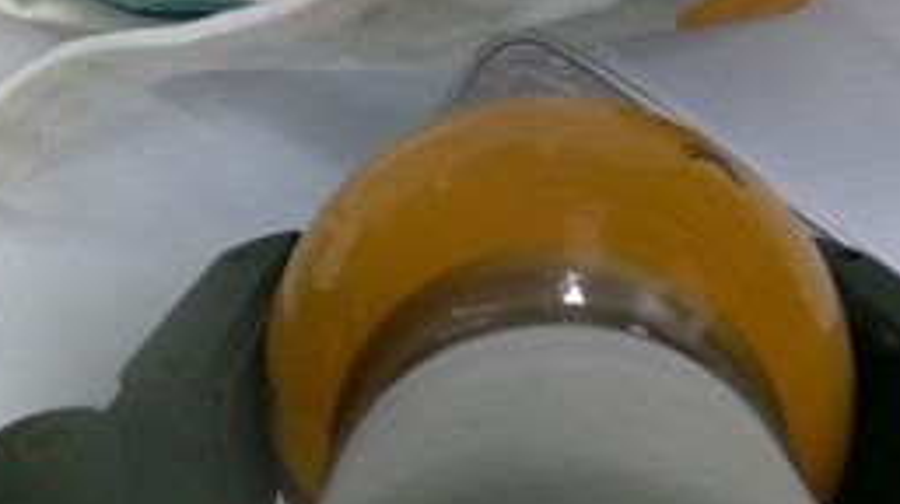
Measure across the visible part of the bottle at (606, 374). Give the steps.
Physical span ≈ 6.1 cm
Edges: (272, 377), (850, 373)
Apparent span = sqrt((850 - 272)^2 + (377 - 373)^2) = 578 px
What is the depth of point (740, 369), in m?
0.07
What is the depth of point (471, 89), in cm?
14.2
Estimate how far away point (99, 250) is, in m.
0.24
